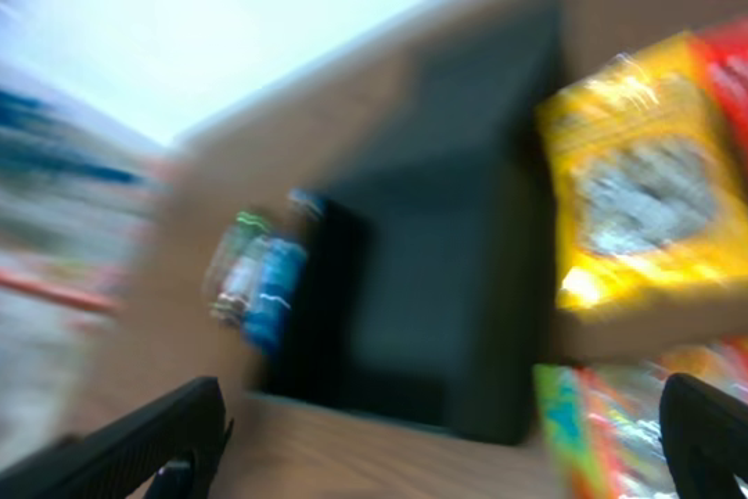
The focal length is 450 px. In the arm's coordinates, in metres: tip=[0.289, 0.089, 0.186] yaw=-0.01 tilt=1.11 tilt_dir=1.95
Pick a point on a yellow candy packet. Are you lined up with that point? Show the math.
Yellow candy packet: pixel (658, 233)
Going straight down, the gripper lands at: (653, 470)
Gap right in the image: about 0.032 m
Gap up in the image: about 0.118 m
Image right, in the arm's axes = (cos(yaw), sin(yaw)) = (cos(-0.01), sin(-0.01)) = (1.000, -0.010)
Image up, in the arm's axes = (-sin(yaw), cos(yaw)) = (0.010, 1.000)
Move = gap right * image right + gap up * image up = 0.032 * (1.000, -0.010) + 0.118 * (0.010, 1.000) = (0.033, 0.118) m
Goal = tip + move = (0.289, 0.089) + (0.033, 0.118) = (0.322, 0.207) m
Length of the move = sqrt(0.033^2 + 0.118^2) = 0.123 m
Lined up (within 0.02 m)? 0.123 >= 0.02, so no
